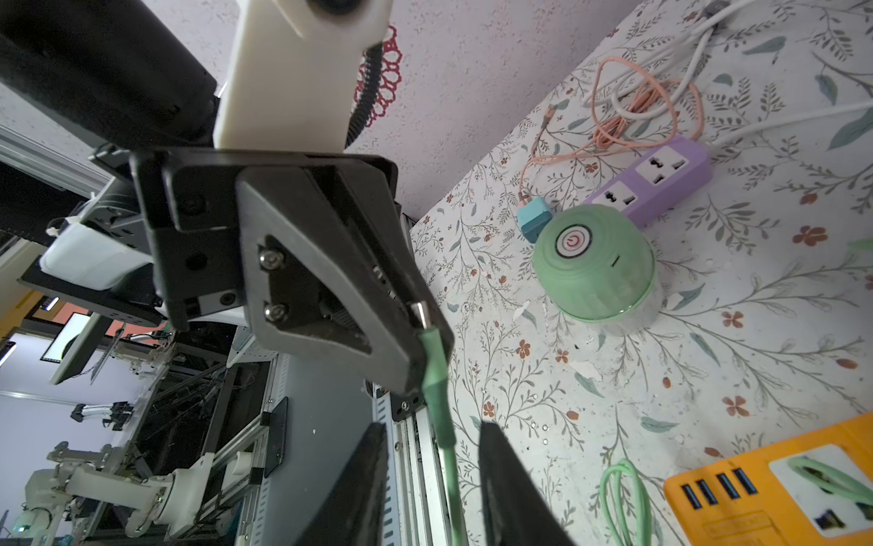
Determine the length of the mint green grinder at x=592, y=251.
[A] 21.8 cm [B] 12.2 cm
[B]
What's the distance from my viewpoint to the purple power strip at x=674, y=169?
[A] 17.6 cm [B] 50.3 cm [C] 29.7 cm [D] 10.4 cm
[C]
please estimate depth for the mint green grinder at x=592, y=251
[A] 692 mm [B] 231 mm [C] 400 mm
[B]
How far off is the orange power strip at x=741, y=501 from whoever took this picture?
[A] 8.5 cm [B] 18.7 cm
[B]
